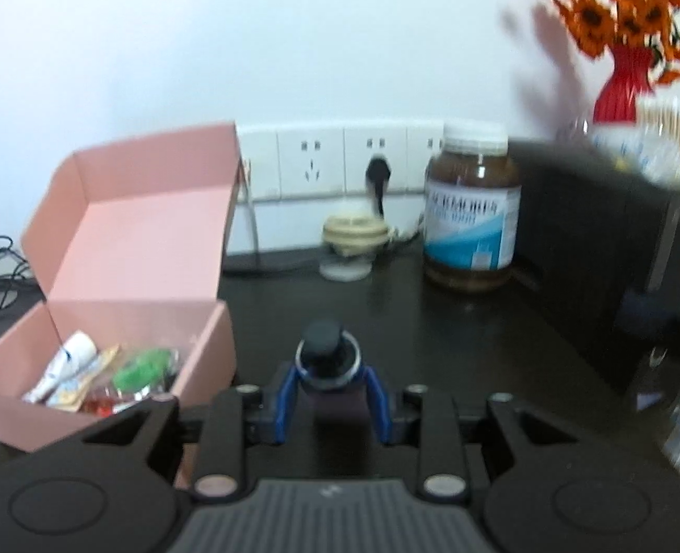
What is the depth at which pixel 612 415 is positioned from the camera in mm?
210

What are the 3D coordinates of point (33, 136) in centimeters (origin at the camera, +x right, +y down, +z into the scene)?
(-44.9, -20.8, 40.8)

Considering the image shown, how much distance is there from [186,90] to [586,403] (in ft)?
1.783

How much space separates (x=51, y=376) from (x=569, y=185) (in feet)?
1.553

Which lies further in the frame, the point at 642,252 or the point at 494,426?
the point at 642,252

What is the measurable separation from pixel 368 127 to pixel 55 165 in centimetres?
45.5

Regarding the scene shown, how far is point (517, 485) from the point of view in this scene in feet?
0.176

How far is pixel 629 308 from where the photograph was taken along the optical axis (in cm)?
25.4

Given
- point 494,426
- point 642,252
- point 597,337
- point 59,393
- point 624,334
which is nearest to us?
point 494,426

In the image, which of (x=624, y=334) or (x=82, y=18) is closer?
(x=624, y=334)

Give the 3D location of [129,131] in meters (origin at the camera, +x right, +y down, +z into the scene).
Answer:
(-0.282, -0.196, 0.438)

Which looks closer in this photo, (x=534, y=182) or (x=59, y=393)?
(x=59, y=393)

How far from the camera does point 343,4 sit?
417mm

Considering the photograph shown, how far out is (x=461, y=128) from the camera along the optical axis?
0.337m

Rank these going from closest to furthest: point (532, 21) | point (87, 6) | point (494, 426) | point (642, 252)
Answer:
point (494, 426)
point (642, 252)
point (87, 6)
point (532, 21)

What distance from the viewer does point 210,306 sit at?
25.0cm

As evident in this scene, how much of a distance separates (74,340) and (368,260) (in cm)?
33.2

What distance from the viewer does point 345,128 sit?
1.570 feet

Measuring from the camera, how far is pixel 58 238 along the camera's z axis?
0.275 meters

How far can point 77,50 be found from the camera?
1.234 ft

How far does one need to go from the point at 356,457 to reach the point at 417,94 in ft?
1.490

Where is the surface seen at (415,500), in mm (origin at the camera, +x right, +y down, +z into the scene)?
(12, 35, 53)

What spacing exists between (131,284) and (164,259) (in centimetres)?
3.3
